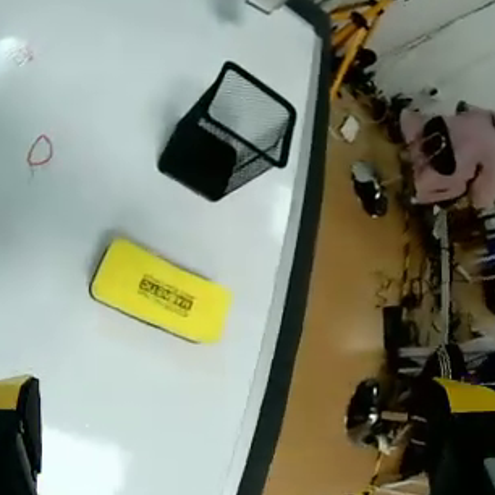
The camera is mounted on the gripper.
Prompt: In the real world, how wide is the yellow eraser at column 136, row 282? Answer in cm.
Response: ~4.9 centimeters.

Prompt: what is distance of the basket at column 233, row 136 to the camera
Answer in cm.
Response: ~24.0 centimeters.

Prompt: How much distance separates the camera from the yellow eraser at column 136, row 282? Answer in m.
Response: ~0.247 meters.

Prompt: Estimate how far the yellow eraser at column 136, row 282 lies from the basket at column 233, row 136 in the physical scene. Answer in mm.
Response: ~129 millimeters.

